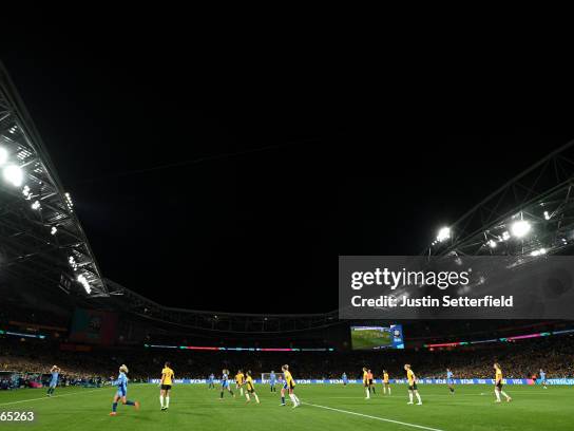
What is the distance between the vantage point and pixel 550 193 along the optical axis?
2804 centimetres

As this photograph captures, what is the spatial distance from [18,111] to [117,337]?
191ft

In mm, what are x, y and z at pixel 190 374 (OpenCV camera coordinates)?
(-17898, 29445, 72903)

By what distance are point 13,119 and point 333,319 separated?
69.8 m

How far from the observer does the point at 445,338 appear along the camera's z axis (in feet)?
245

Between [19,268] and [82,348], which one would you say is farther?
[82,348]

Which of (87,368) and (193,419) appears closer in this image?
(193,419)

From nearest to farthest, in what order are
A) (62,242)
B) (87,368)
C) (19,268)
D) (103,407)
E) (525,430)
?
(525,430) < (103,407) < (62,242) < (19,268) < (87,368)

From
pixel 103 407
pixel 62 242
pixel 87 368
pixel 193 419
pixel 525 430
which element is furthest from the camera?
pixel 87 368

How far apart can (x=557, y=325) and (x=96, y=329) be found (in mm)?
69282

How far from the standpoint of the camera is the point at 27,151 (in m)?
22.0

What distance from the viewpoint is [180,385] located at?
188 ft

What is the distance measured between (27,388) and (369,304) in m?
48.1

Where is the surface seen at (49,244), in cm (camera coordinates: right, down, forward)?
(-2216, 271, 3643)

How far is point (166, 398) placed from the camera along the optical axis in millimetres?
16015

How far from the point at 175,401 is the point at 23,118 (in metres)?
16.8

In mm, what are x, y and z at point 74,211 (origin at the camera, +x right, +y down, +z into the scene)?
(-16279, -277, 29976)

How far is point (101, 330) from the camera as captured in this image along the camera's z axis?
207ft

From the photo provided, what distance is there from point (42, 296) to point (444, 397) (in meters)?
54.1

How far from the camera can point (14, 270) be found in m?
44.8

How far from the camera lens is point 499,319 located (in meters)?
65.3

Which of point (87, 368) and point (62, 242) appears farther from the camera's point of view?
point (87, 368)

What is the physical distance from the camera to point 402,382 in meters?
60.1
